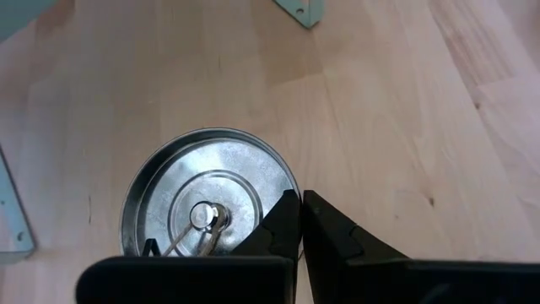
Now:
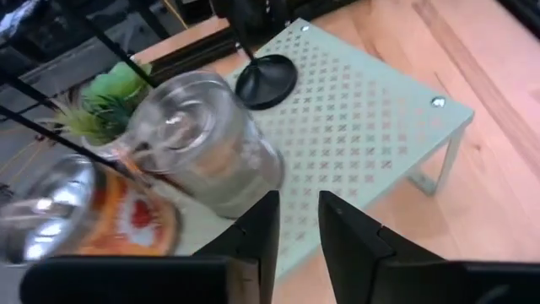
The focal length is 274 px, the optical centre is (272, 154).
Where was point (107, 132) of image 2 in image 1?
out of view
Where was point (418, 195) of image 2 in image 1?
[293, 30]
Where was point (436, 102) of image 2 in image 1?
out of view
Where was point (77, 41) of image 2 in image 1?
out of view
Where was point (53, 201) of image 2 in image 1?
out of view
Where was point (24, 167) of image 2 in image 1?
out of view
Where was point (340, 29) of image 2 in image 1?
out of view
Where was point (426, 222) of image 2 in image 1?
[297, 61]
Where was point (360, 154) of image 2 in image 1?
out of view
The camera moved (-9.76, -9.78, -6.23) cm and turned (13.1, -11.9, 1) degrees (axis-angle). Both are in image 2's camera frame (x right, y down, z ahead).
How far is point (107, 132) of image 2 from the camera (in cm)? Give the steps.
Same point in image 1: out of view, so can't triangulate
Estimated depth ≈ 36.3 cm
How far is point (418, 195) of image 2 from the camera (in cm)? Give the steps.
Same point in image 1: (293, 30)
Lens distortion: small
Corrected for the turn = (293, 30) rotated by (-13.1, 11.9, -1) degrees = (347, 96)
Shift in y = 96 − 195 = -99 px
Pixels from centre = 96 − 154 = -58 px
Depth = (focal length × move down − pixels from centre × move ahead) / shift = (274 × (-9.78) − (-58) × (-6.23)) / (-99) = (-2679.72 − 361.34) / (-99) = -3041.06 / (-99) = 30.7 cm
